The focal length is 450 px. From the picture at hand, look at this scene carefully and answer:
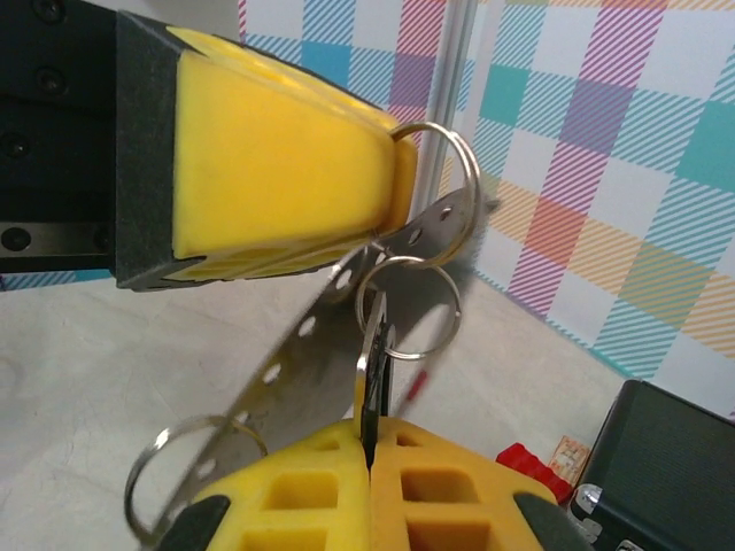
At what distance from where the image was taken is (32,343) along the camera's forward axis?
0.507 metres

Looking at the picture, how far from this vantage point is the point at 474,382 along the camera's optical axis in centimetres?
54.9

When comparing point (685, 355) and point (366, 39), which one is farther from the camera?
point (366, 39)

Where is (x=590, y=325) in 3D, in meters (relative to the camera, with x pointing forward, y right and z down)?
(0.668, 0.340, 0.072)

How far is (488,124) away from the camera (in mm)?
789

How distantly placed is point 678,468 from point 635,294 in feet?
0.939

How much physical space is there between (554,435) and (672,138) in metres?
0.386

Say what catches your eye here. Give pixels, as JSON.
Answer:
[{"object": "thin grey metal keyring", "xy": [365, 301]}, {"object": "thin flat metal key", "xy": [368, 379]}]

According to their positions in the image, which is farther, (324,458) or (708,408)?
(708,408)

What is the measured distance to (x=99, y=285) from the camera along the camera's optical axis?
629mm

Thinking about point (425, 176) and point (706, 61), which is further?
point (425, 176)

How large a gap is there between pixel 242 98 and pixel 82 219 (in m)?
0.073

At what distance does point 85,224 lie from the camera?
11.9cm

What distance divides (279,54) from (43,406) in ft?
1.818

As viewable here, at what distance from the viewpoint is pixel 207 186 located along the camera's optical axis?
0.074 meters

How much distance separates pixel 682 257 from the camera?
0.551 metres

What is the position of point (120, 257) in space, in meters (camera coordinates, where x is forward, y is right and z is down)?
(0.101, -0.055, -0.004)

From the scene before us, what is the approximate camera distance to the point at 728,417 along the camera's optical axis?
53.0cm
